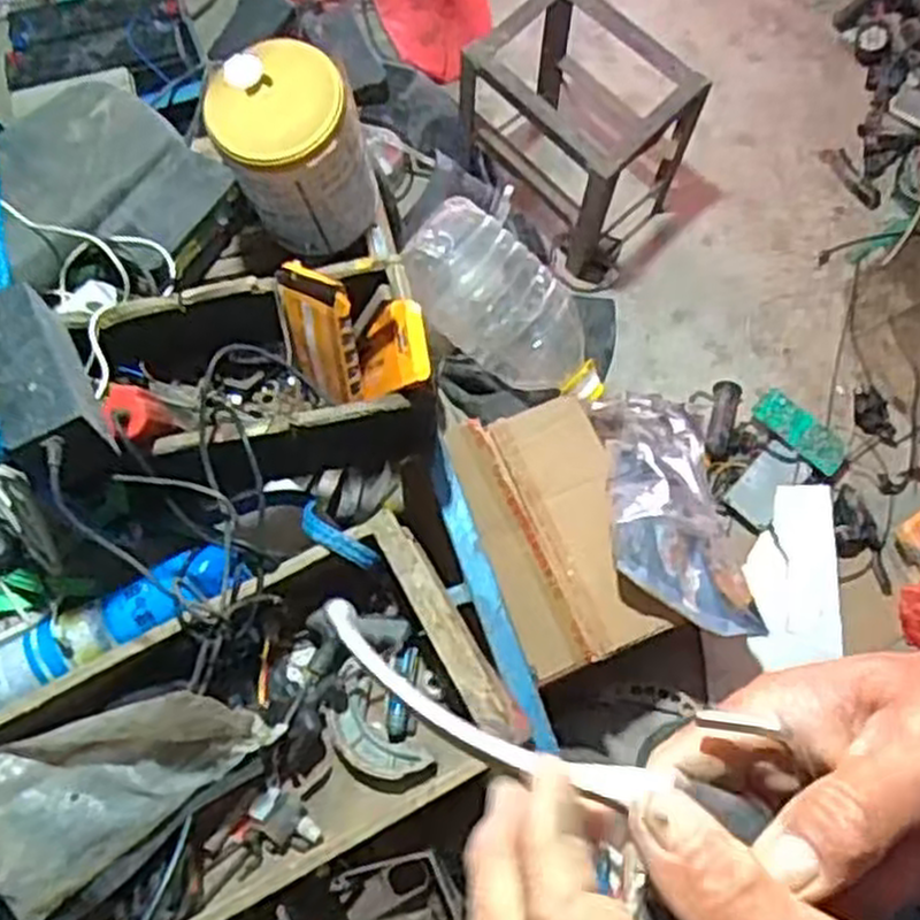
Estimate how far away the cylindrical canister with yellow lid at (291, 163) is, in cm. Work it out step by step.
Opposite edges: (240, 52), (356, 241)
Physical size ≈ 21.6 cm
Apparent size = √((356 − 240)² + (241 − 52)²) = 222 px
Focal length ≈ 910 px
Distance = focal length × physical size ÷ apparent size = 910 × 21.6 ÷ 222 = 88.5 cm
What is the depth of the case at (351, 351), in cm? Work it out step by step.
Opposite edges: (286, 332), (426, 333)
Physical size ≈ 12.7 cm
Apparent size = √((426 − 286)² + (333 − 332)²) = 140 px
Distance = focal length × physical size ÷ apparent size = 910 × 12.7 ÷ 140 = 82.5 cm
